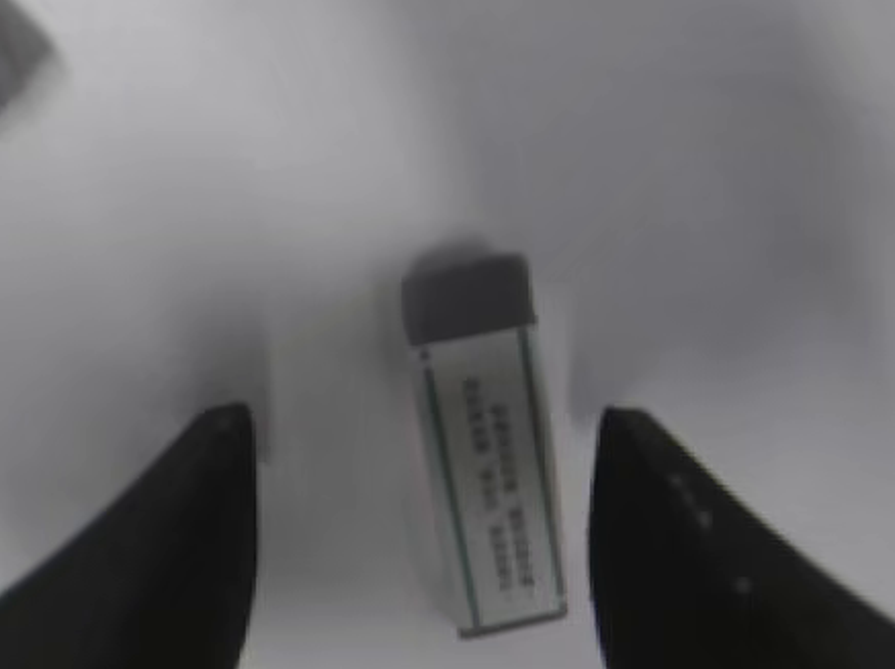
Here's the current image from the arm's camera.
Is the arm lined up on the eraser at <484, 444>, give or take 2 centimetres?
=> Yes.
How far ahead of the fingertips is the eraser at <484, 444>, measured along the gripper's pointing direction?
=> ~1.3 centimetres.
